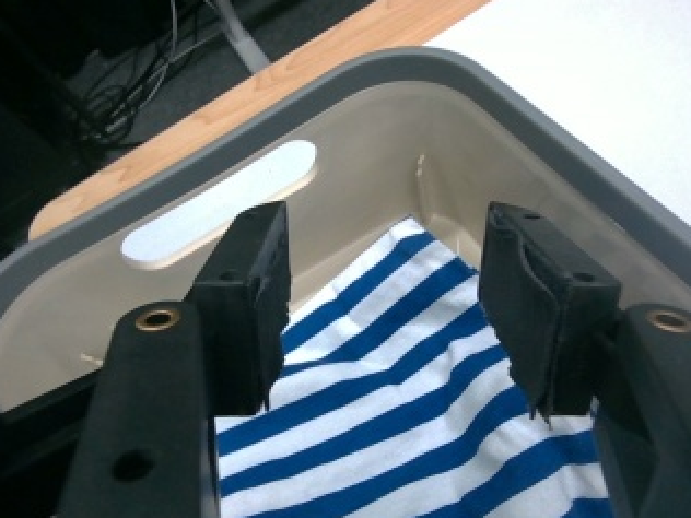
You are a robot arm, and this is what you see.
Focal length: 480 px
> Locate a striped cloth and estimate the distance from the camera (meters).
(405, 431), 0.168 metres
> In this picture, how far from the camera is the grey basket at (591, 182) (meters)?
Somewhere near 0.125 metres.
